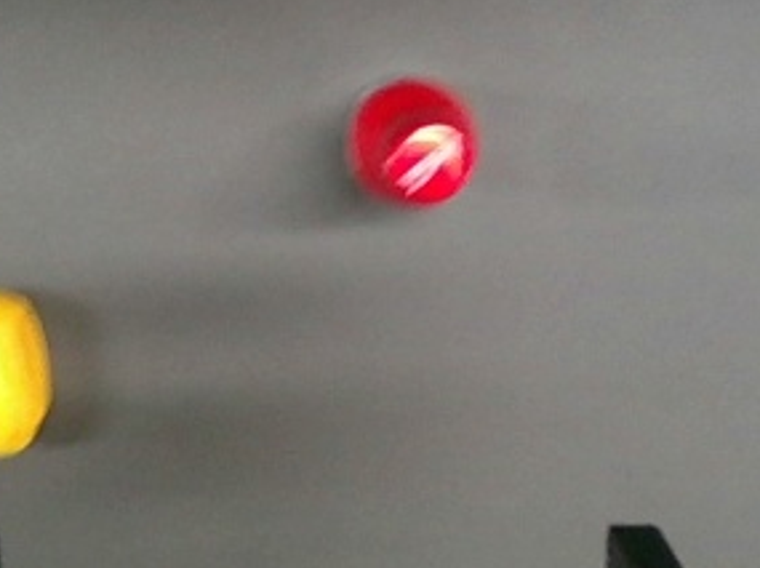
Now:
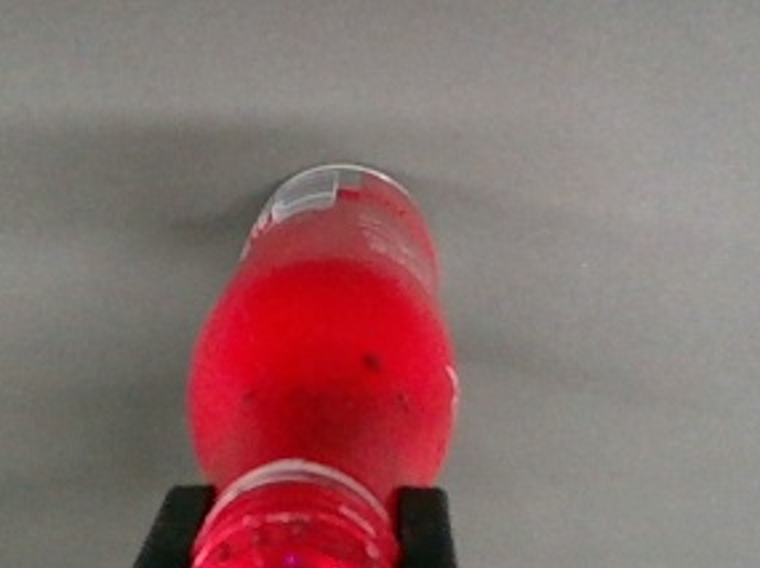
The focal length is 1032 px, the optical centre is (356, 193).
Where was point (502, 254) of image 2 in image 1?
[500, 116]
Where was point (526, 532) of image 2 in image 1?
[528, 285]
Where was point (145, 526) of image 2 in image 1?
[299, 299]
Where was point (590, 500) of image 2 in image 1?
[564, 262]
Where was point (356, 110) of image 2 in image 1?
[410, 38]
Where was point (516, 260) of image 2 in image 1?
[508, 119]
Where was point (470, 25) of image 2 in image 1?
out of view
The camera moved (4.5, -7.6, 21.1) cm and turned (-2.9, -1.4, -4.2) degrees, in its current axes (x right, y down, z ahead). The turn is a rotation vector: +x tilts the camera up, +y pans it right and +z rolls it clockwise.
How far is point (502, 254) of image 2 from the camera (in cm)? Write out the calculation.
In image 1: (500, 116)
Lens distortion: small
With the camera's turn undone = (500, 116) rotated by (2.9, 1.4, 4.2) degrees = (534, 75)
Disparity in y = 75 − 254 = -179 px
Pixels from centre = 75 − 193 = -118 px
Depth = (focal length × move down − pixels from centre × move ahead) ÷ disparity = (1032 × (-7.6) − (-118) × 21.1) ÷ (-179) = (-7843.2 − (-2489.8)) ÷ (-179) = -5353.4 ÷ (-179) = 29.9 cm
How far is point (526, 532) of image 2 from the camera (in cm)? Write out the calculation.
In image 1: (528, 285)
Lens distortion: small
With the camera's turn undone = (528, 285) rotated by (2.9, 1.4, 4.2) degrees = (548, 246)
Disparity in y = 246 − 532 = -286 px
Pixels from centre = 246 − 193 = 53 px
Depth = (focal length × move down − pixels from centre × move ahead) ÷ disparity = (1032 × (-7.6) − 53 × 21.1) ÷ (-286) = (-7843.2 − 1118.3) ÷ (-286) = -8961.5 ÷ (-286) = 31.3 cm
